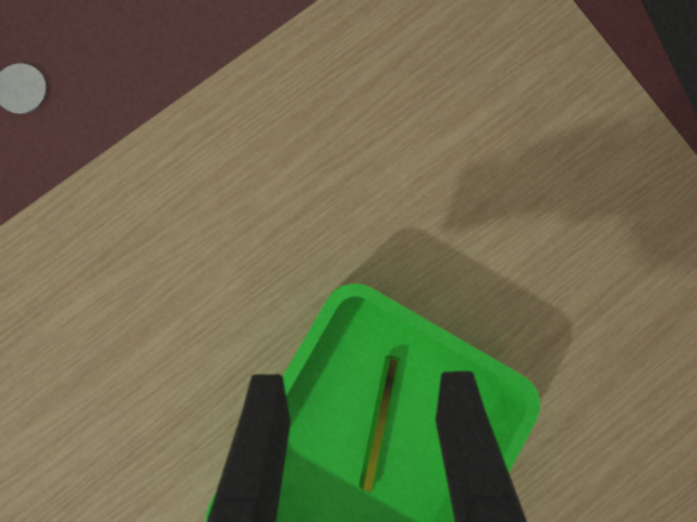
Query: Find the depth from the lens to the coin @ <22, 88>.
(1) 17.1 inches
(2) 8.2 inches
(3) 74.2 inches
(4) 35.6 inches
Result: 2
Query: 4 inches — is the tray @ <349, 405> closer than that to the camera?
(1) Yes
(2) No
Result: 2
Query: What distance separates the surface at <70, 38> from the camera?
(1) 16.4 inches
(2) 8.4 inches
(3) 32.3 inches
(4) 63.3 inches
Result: 2
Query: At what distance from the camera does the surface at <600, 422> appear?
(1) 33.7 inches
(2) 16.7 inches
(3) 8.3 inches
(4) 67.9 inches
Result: 3
